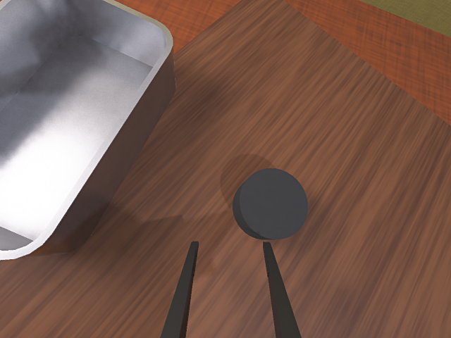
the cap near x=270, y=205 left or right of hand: Right.
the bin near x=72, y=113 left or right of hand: Left.
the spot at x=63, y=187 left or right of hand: Left.
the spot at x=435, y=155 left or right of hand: Right.
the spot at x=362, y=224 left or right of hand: Right.
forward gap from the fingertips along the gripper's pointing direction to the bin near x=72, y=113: 3.0 in.
